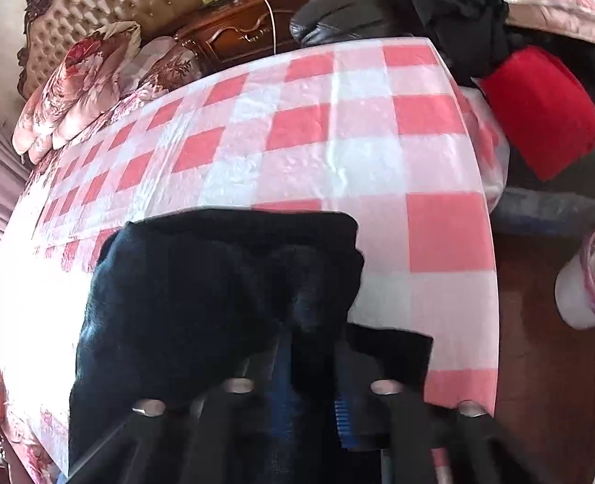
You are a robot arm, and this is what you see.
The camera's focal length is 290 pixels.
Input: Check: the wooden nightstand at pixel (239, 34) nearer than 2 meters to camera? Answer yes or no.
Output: yes
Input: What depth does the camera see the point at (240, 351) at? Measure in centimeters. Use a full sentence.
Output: In camera coordinates, the point at (240, 351) has a depth of 13.5 centimeters.
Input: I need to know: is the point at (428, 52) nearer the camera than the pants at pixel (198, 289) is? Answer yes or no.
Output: no
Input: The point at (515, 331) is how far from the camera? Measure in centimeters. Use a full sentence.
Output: The point at (515, 331) has a depth from the camera of 56.3 centimeters.
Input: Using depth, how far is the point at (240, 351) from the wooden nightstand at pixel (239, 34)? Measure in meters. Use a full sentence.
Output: The segment joining the point at (240, 351) and the wooden nightstand at pixel (239, 34) has a length of 1.028 meters.
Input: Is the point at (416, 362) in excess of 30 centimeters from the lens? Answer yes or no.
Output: no
